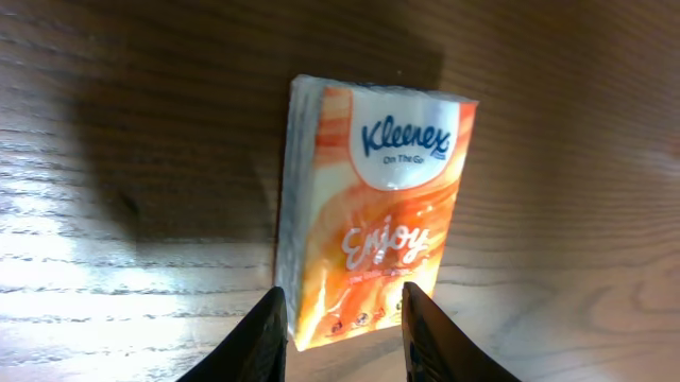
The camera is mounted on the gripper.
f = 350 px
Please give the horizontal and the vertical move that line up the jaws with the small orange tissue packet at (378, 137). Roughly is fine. 0 inches to the right, 2 inches up
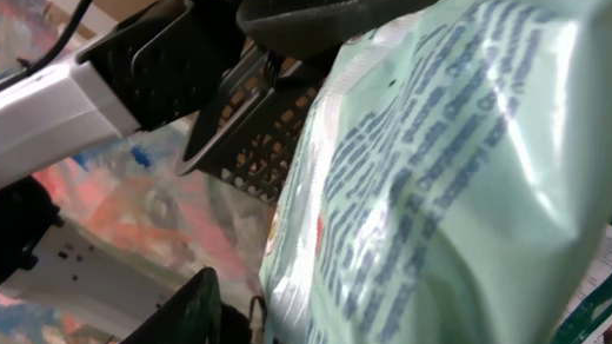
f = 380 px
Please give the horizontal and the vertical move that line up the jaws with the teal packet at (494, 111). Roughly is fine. 1 inch to the right, 2 inches up
